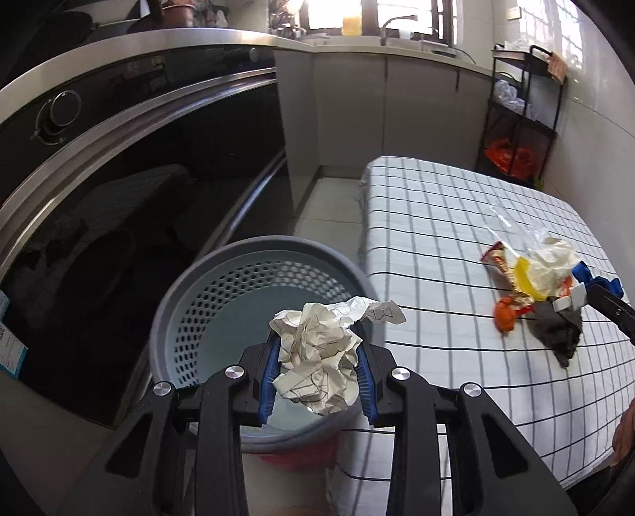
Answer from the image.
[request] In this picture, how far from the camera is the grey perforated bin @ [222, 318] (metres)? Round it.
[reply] The depth is 0.36 metres.
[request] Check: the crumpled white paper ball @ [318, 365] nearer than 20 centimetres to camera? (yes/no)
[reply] yes
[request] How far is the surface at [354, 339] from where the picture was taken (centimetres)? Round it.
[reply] I'd say 10 centimetres.
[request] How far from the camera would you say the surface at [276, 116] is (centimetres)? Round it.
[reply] 66 centimetres, roughly.
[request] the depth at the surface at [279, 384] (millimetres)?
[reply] That's 85 millimetres.
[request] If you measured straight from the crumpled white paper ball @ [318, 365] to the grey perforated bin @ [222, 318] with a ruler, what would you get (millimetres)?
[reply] approx 314 millimetres
